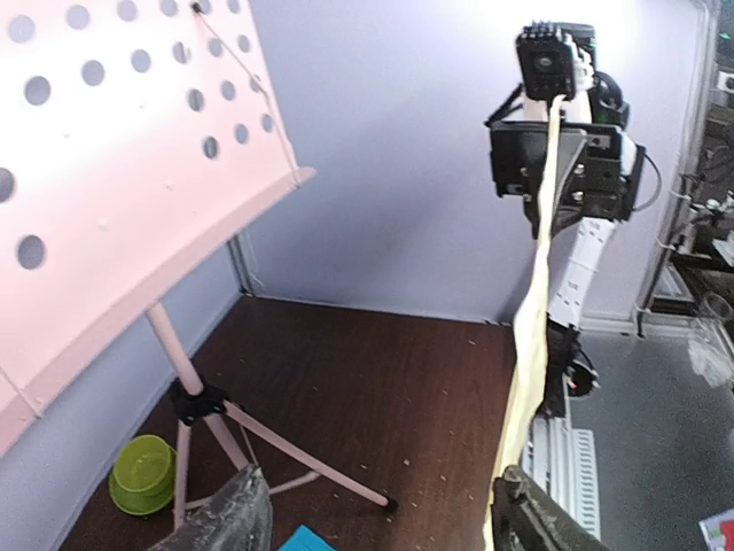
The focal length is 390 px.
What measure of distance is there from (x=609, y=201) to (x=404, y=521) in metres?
0.491

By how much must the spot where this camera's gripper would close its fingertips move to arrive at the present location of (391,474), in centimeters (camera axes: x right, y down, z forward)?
(2.2, 24.1, 46.6)

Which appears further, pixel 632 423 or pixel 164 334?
pixel 632 423

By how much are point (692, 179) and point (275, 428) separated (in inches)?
36.09

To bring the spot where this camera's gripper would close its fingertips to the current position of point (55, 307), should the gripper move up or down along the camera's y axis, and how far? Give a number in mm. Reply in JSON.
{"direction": "up", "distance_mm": 41}

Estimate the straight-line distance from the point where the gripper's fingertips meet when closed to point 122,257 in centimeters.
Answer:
22.3

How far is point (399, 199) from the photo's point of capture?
0.801 metres

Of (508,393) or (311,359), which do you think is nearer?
(508,393)

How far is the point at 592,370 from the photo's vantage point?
68.0 cm

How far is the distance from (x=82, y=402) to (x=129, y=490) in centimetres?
18.5

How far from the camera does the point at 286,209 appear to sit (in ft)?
2.939

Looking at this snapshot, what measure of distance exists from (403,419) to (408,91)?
1.968ft

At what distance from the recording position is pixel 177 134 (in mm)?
254

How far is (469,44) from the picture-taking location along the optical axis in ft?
1.912

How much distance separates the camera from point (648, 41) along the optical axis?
471 mm

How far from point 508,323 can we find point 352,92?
627mm

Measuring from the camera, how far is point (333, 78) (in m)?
0.683

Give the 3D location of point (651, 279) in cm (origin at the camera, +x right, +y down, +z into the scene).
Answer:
(60.7, -1.7, 70.5)

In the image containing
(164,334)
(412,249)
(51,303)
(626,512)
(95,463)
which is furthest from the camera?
(412,249)

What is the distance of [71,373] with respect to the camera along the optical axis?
0.521 ft

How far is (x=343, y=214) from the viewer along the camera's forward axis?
858mm

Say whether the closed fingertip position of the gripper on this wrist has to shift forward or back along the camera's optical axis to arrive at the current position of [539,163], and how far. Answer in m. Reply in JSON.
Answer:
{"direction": "forward", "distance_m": 0.136}

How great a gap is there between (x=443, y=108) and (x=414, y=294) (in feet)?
1.438

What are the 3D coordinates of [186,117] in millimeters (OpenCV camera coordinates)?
(-151, -134, 261)

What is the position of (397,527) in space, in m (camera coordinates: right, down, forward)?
(0.030, 0.346, 0.485)

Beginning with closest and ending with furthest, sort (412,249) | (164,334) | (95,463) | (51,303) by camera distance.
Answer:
(51,303), (164,334), (95,463), (412,249)
